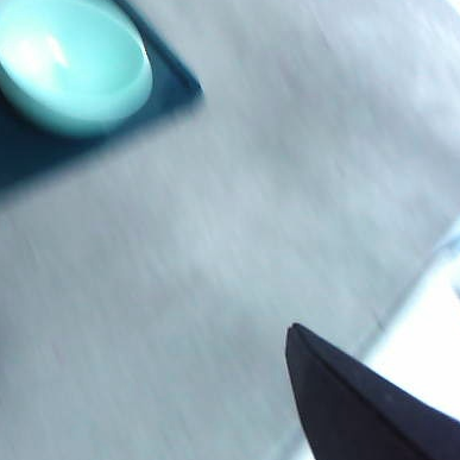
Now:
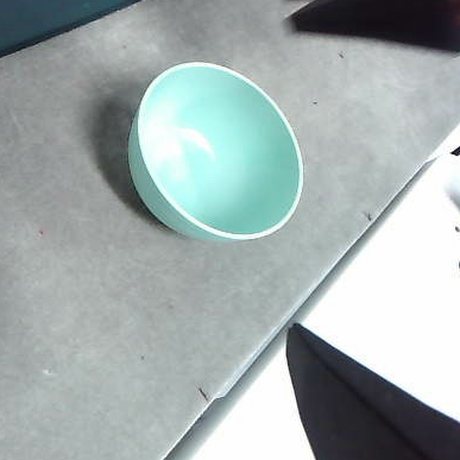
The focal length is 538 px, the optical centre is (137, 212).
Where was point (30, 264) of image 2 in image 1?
[40, 391]
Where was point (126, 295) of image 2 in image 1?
[136, 420]
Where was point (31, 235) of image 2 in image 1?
[42, 361]
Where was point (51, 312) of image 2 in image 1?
[61, 440]
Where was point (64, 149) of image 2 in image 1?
[75, 272]
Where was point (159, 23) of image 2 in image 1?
[164, 150]
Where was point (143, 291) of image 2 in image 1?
[152, 416]
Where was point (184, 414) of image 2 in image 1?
out of view
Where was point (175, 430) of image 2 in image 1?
out of view
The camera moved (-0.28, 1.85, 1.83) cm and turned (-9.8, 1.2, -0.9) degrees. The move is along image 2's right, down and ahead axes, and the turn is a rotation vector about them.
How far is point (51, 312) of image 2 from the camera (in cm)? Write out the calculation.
In image 1: (61, 440)
Lens distortion: small
With the camera's turn undone = (61, 440) rotated by (9.8, -1.2, 0.9) degrees = (51, 337)
Disparity in y = 337 − 312 = 25 px
Pixels from centre = 337 − 212 = 125 px
Depth = (focal length × move down − pixels from centre × move ahead) / disparity = (538 × 1.85 − 125 × 1.83) / 25 = (995.3 − 228.75) / 25 = 766.55 / 25 = 30.7 cm
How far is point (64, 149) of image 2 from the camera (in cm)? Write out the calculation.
In image 1: (75, 272)
Lens distortion: small
With the camera's turn undone = (75, 272) rotated by (9.8, -1.2, 0.9) degrees = (64, 179)
Disparity in y = 179 − 149 = 30 px
Pixels from centre = 179 − 212 = -33 px
Depth = (focal length × move down − pixels from centre × move ahead) / disparity = (538 × 1.85 − (-33) × 1.83) / 30 = (995.3 − (-60.39)) / 30 = 1055.69 / 30 = 35.2 cm
